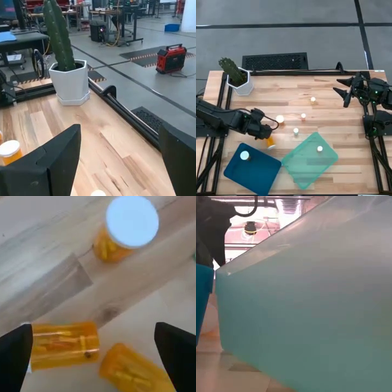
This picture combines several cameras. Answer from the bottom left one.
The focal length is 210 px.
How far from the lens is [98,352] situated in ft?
0.62

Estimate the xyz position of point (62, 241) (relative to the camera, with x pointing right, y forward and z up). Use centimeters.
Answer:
(-3.9, 22.7, 5.9)

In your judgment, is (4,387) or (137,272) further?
(137,272)

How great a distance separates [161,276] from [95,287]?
0.08m

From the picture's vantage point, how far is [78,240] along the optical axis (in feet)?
0.76

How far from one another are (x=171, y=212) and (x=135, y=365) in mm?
185

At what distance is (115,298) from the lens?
0.766 ft

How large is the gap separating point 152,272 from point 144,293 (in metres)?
0.03

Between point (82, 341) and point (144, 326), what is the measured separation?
3.30 inches

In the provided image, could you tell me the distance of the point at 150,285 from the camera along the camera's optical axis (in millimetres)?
245

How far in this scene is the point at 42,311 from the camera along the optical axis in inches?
8.42

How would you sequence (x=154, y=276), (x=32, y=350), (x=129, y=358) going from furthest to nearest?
(x=154, y=276) > (x=129, y=358) > (x=32, y=350)

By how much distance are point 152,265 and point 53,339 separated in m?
0.14

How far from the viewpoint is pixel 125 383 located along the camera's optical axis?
194 mm

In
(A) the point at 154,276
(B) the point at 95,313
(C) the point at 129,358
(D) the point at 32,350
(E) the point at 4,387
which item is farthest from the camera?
(A) the point at 154,276

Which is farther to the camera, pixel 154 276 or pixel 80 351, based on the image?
pixel 154 276

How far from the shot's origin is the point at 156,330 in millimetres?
110

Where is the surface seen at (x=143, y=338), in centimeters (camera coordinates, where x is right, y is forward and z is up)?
(4.9, 23.6, -5.0)

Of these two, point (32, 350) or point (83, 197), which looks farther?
point (83, 197)

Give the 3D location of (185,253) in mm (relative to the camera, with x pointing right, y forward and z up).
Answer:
(103, 259, 48)

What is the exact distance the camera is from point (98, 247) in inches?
8.77

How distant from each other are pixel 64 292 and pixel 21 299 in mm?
45

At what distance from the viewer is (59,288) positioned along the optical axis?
22.1cm
